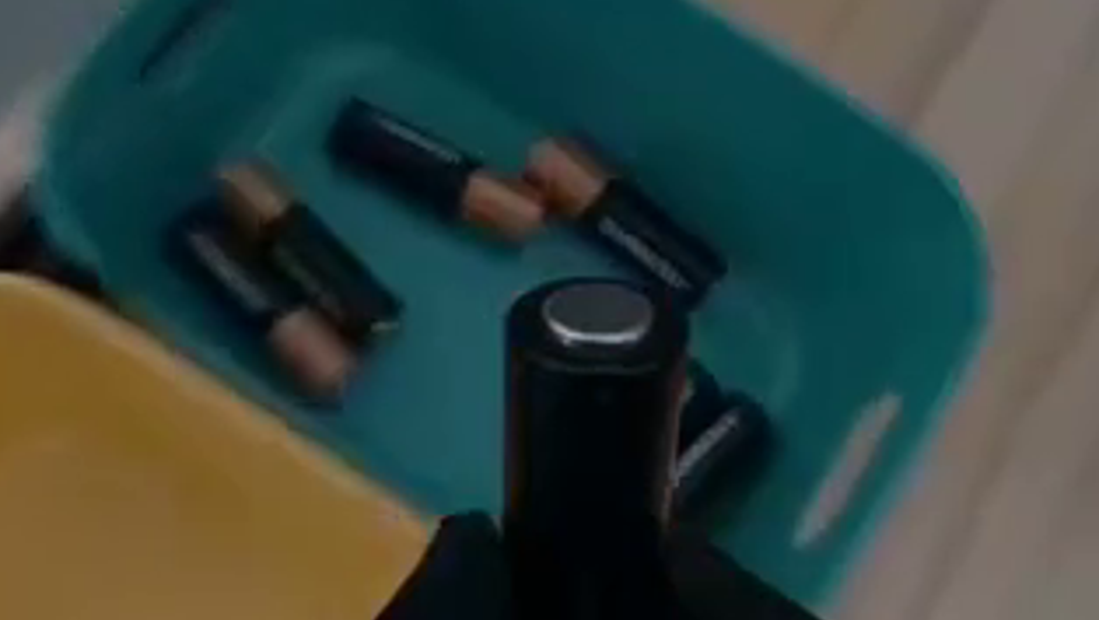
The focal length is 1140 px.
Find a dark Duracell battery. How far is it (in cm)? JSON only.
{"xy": [600, 331], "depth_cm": 8.2}
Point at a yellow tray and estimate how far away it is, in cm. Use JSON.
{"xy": [54, 520], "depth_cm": 21.9}
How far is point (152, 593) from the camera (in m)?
0.22
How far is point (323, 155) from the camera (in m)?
0.25
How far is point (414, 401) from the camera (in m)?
0.23
